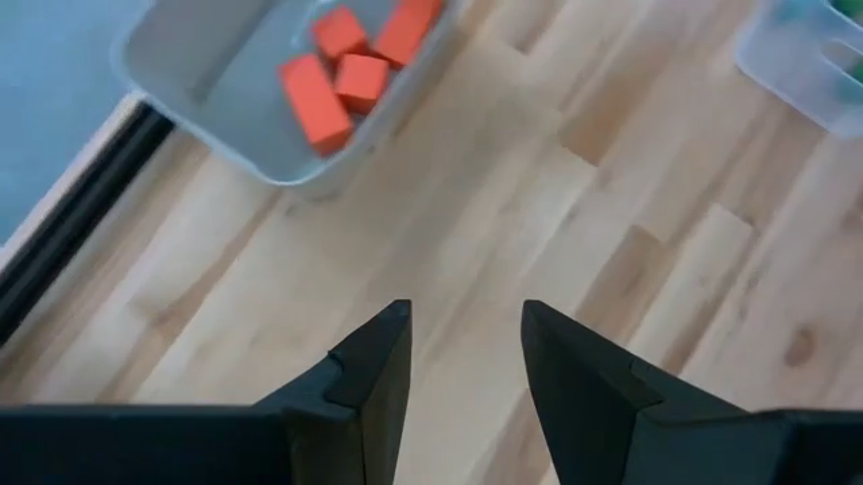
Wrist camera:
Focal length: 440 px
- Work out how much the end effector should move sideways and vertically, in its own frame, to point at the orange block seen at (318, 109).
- Left by 87mm; up by 42mm
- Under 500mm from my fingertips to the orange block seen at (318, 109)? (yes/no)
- Yes
